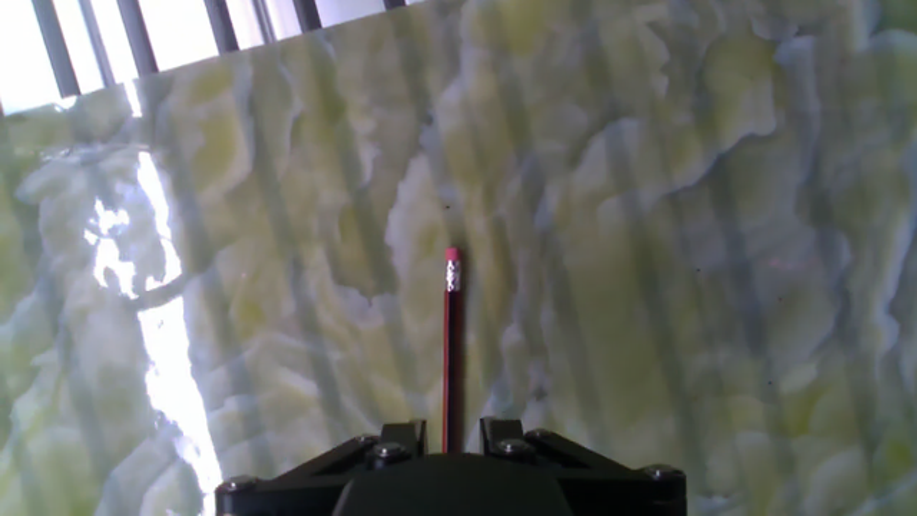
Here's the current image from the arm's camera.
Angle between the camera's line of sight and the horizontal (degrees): 83 degrees
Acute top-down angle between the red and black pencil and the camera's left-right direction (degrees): 90 degrees
